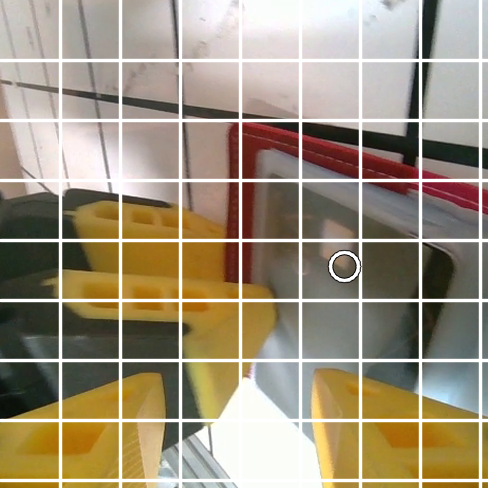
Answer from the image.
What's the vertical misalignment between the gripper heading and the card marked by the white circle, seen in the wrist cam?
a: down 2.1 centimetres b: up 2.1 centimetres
b

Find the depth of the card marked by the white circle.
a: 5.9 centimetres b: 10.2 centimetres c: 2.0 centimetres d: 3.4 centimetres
b

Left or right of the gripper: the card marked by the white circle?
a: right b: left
a

